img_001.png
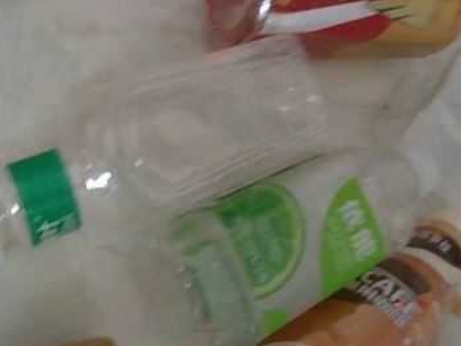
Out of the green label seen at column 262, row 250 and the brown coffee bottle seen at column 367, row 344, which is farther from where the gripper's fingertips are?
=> the brown coffee bottle
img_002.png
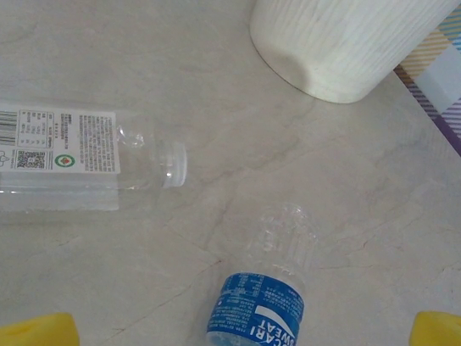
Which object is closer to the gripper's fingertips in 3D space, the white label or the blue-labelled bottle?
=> the blue-labelled bottle
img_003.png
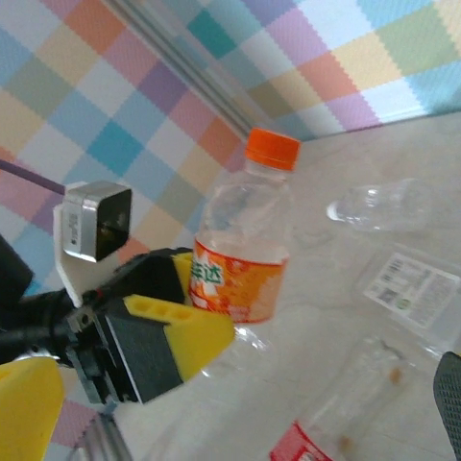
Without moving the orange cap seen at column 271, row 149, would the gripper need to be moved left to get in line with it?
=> no
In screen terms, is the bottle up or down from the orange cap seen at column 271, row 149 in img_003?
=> down
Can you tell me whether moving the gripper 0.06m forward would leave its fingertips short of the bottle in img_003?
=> yes
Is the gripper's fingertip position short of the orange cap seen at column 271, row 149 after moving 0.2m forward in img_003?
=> no
